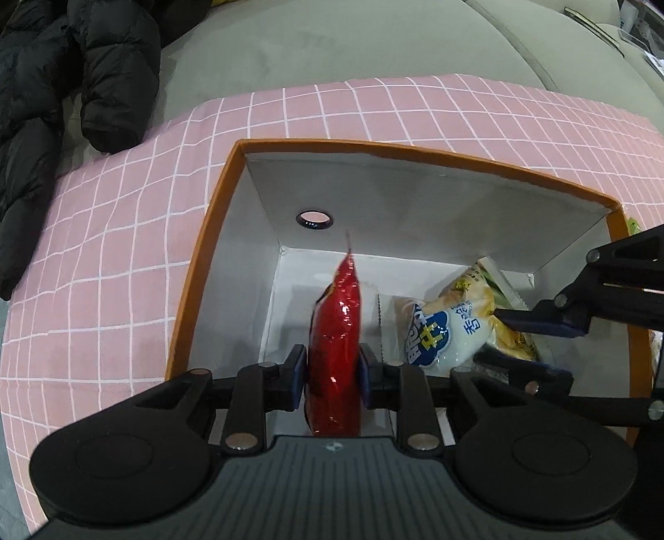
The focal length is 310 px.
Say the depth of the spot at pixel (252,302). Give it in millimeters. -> That's 179 mm.
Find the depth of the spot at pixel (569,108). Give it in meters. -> It's roughly 0.315 m from the lens.
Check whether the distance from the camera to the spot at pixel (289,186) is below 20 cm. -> yes
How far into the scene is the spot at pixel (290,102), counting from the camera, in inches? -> 11.7 in, roughly.
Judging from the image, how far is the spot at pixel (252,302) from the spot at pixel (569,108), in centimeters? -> Looks like 51.0 cm.
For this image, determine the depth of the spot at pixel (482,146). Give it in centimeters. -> It's 26.9 cm away.
